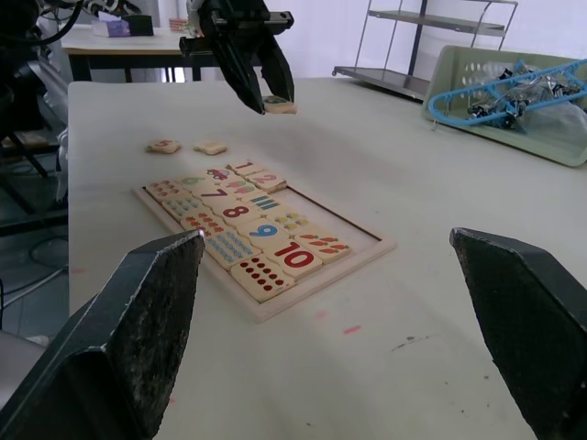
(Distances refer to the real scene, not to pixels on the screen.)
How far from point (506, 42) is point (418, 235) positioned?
0.697 meters

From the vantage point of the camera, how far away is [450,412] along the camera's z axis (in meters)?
0.158

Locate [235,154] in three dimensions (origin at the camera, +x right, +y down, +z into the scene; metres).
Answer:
(-0.068, -0.073, 0.417)

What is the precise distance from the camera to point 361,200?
33.2 centimetres

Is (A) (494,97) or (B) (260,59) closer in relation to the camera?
(B) (260,59)

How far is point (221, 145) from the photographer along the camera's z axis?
0.428 m

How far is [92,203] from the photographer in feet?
0.998

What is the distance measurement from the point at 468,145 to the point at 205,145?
34.6cm

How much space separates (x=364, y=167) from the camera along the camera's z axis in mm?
398

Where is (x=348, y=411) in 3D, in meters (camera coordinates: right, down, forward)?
(0.025, 0.086, 0.157)

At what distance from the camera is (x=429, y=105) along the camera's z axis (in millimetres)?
544

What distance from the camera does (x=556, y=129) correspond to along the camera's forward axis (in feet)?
1.676

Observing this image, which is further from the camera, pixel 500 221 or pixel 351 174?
pixel 351 174

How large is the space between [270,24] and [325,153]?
0.512 feet

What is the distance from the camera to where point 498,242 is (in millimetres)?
81

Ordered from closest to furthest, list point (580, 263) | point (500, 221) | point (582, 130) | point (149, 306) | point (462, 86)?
1. point (149, 306)
2. point (580, 263)
3. point (500, 221)
4. point (582, 130)
5. point (462, 86)

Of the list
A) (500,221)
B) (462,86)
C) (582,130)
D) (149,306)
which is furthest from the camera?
(462,86)

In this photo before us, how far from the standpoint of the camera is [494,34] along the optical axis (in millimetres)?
663

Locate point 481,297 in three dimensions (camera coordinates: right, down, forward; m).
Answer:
(0.047, 0.020, 0.088)

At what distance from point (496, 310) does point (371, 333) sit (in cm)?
12.3

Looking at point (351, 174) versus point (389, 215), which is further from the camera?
point (351, 174)

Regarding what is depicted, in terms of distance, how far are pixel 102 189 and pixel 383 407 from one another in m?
0.297

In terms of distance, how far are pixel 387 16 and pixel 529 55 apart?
0.984 ft
